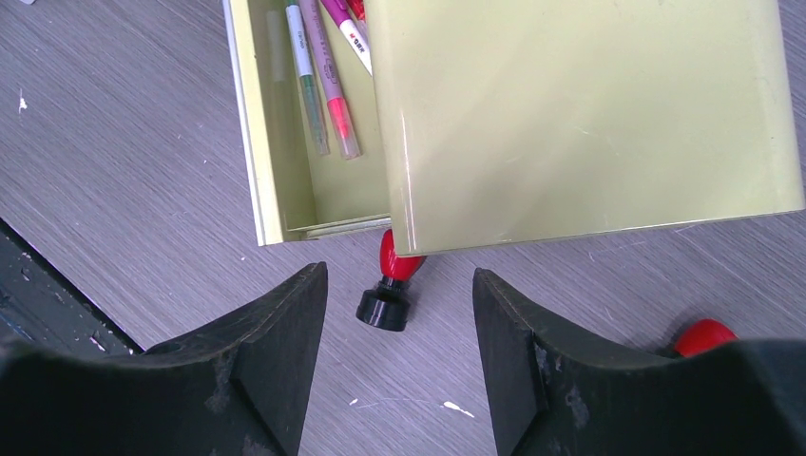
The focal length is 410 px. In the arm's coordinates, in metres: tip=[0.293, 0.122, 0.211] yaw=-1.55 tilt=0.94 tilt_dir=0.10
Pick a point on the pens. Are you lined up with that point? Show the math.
Pens: at (331, 81)
Going straight down, the gripper lands at: (425, 261)
Error right in the image ≈ -0.058 m
Error up in the image ≈ 0.119 m
Image right, in the arm's axes = (cos(yaw), sin(yaw)) = (cos(-1.55), sin(-1.55)) = (0.021, -1.000)
Image up, in the arm's axes = (-sin(yaw), cos(yaw)) = (1.000, 0.021)
Move = error right × image right + error up × image up = -0.058 × (0.021, -1.000) + 0.119 × (1.000, 0.021) = (0.118, 0.060) m
Target = tip + move = (0.293, 0.122) + (0.118, 0.060) = (0.411, 0.182) m
Distance to move = √(0.118² + 0.060²) = 0.132 m
Lined up (within 0.02 m)? 0.132 ≥ 0.02, so no
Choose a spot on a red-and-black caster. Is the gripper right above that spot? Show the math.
Red-and-black caster: at (385, 303)
Going straight down, the gripper lands at: (425, 261)
Error right in the image ≈ -0.030 m
Error up in the image ≈ -0.031 m
Image right, in the arm's axes = (cos(yaw), sin(yaw)) = (cos(-1.55), sin(-1.55)) = (0.021, -1.000)
Image up, in the arm's axes = (-sin(yaw), cos(yaw)) = (1.000, 0.021)
Move = error right × image right + error up × image up = -0.030 × (0.021, -1.000) + (-0.031) × (1.000, 0.021) = (-0.032, 0.029) m
Target = tip + move = (0.293, 0.122) + (-0.032, 0.029) = (0.261, 0.151) m
Distance to move = √((-0.032)² + 0.029²) = 0.043 m
Lined up (within 0.02 m)? 0.043 ≥ 0.02, so no
